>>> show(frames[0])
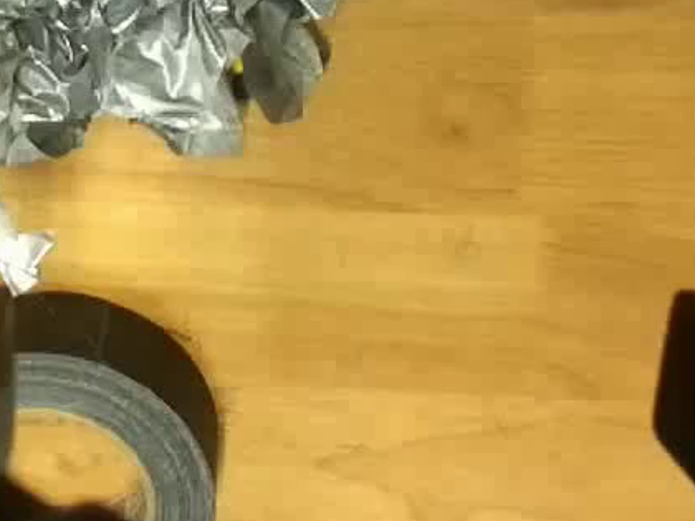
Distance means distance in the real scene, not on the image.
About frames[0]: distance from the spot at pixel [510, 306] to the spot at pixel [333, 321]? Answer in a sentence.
Taking depth into account, the spot at pixel [510, 306] and the spot at pixel [333, 321] are 6.6 cm apart.
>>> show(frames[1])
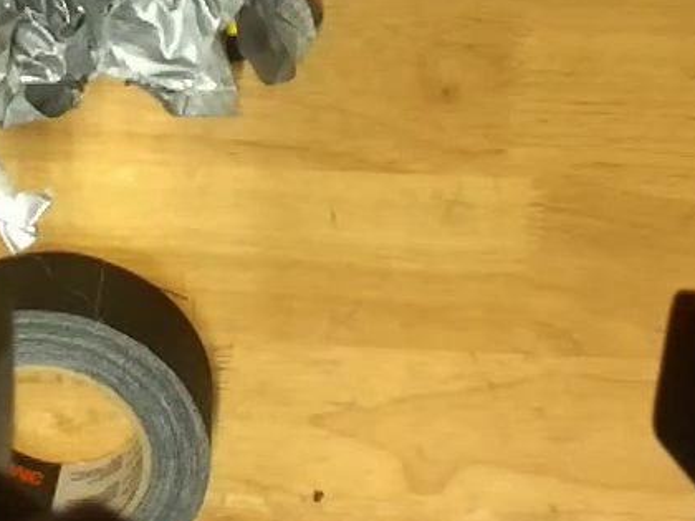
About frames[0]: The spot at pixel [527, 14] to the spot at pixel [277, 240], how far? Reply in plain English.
Straight-line distance, the spot at pixel [527, 14] to the spot at pixel [277, 240]: 12.1 cm.
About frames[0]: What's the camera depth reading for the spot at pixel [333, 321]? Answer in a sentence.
The spot at pixel [333, 321] has a depth from the camera of 47.9 cm.
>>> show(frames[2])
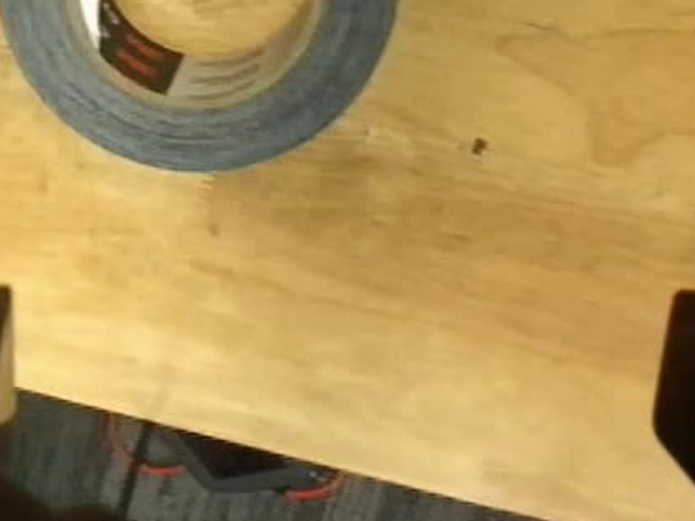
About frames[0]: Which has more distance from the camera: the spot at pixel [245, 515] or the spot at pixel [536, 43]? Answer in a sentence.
Between the spot at pixel [536, 43] and the spot at pixel [245, 515], the one lying at greater depth is the spot at pixel [245, 515].
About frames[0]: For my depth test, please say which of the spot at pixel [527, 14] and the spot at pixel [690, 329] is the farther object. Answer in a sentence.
When the spot at pixel [527, 14] and the spot at pixel [690, 329] are compared by camera distance, the farther is the spot at pixel [527, 14].
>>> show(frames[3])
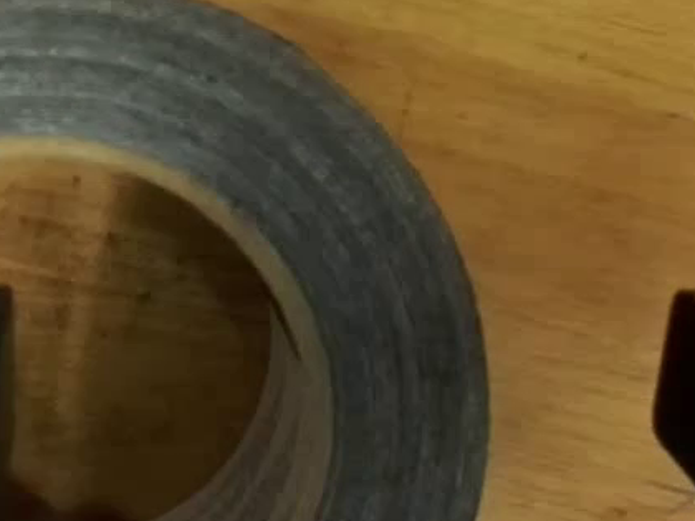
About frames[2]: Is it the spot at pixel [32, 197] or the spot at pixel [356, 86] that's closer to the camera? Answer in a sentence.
Between the spot at pixel [32, 197] and the spot at pixel [356, 86], the one that comes first in depth is the spot at pixel [356, 86].
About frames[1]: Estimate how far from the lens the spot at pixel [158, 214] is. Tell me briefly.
The spot at pixel [158, 214] sits 46.7 cm from the camera.
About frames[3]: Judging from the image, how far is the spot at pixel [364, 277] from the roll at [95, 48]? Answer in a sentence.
The direct distance between the spot at pixel [364, 277] and the roll at [95, 48] works out to 4.9 cm.
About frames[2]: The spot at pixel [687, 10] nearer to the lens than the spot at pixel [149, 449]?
Yes.
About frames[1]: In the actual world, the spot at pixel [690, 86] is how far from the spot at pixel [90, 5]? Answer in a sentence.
The straight-line distance between the spot at pixel [690, 86] and the spot at pixel [90, 5] is 21.7 cm.
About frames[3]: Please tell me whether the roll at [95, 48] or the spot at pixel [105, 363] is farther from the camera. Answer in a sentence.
For the roll at [95, 48] versus the spot at pixel [105, 363], the deeper object is the spot at pixel [105, 363].
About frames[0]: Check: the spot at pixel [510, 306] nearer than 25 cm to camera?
No.
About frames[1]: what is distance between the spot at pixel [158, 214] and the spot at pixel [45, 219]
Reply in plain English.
Straight-line distance, the spot at pixel [158, 214] to the spot at pixel [45, 219]: 4.5 cm.
